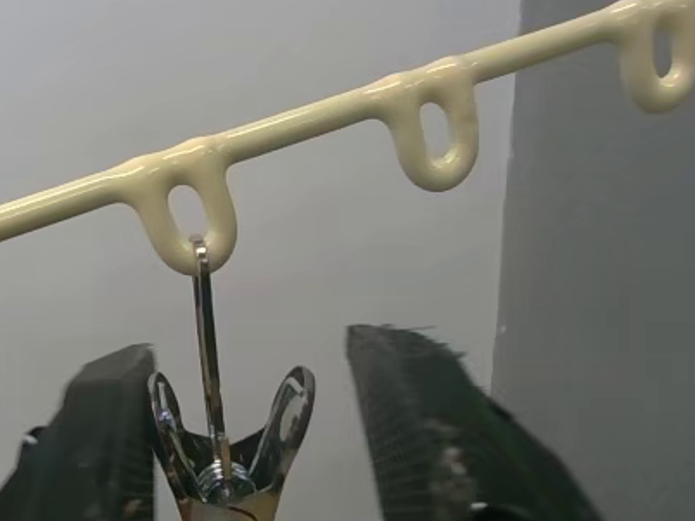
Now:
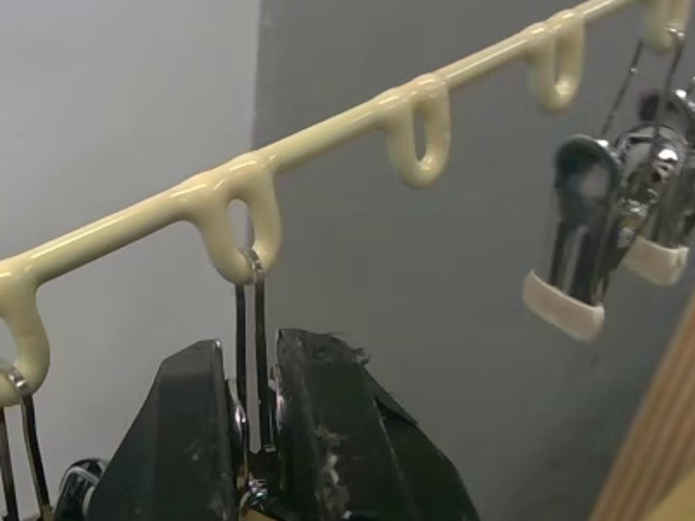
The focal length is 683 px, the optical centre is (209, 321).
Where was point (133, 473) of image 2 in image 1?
on the gripper
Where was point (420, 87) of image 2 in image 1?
moved
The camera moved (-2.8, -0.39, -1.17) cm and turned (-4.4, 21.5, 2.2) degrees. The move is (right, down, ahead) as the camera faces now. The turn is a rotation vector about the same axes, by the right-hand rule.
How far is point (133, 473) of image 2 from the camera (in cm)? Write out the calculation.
In image 1: it moves with the camera, so can't triangulate
Depth ≈ 7.4 cm
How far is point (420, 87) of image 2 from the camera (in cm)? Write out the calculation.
In image 1: it moved, so can't triangulate
Depth ≈ 13.9 cm
